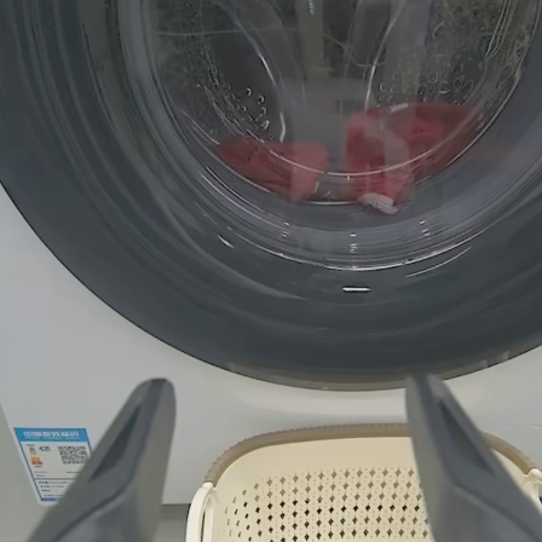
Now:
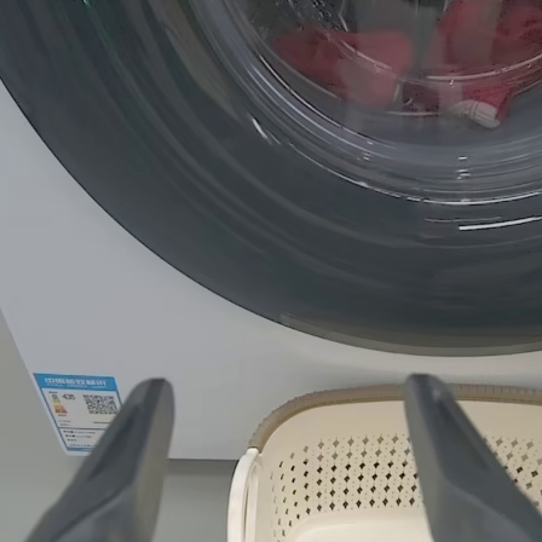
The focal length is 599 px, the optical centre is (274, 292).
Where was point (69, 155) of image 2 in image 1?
[55, 238]
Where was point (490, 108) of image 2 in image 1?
[388, 199]
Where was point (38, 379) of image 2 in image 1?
[17, 433]
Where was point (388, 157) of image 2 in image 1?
[310, 235]
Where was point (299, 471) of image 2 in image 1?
[251, 507]
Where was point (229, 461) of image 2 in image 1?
[190, 508]
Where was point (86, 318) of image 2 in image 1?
[63, 376]
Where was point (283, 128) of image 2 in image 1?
[225, 214]
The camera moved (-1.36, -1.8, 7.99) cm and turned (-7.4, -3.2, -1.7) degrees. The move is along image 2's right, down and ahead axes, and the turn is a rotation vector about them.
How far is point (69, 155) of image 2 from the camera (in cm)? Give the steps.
Match in image 1: (55, 238)
Lens distortion: small
With the camera's turn undone = (55, 238) rotated by (7.4, 3.2, 1.7) degrees = (91, 154)
Disparity in x = 91 - 69 = 22 px
Pixels from centre = 91 - 274 = -183 px
Depth = (focal length · move right - pixels from centre · move ahead) / disparity = (599 · (-1.36) - (-183) · 7.99) / 22 = (-814.64 - (-1462.17)) / 22 = 647.53 / 22 = 29.4 cm
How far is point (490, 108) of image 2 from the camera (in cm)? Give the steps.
Match in image 1: (388, 199)
Lens distortion: small
With the camera's turn undone = (388, 199) rotated by (7.4, 3.2, 1.7) degrees = (431, 120)
Disparity in x = 431 - 490 = -59 px
Pixels from centre = 431 - 274 = 157 px
Depth = (focal length · move right - pixels from centre · move ahead) / disparity = (599 · (-1.36) - 157 · 7.99) / (-59) = (-814.64 - 1254.43) / (-59) = -2069.07 / (-59) = 35.1 cm
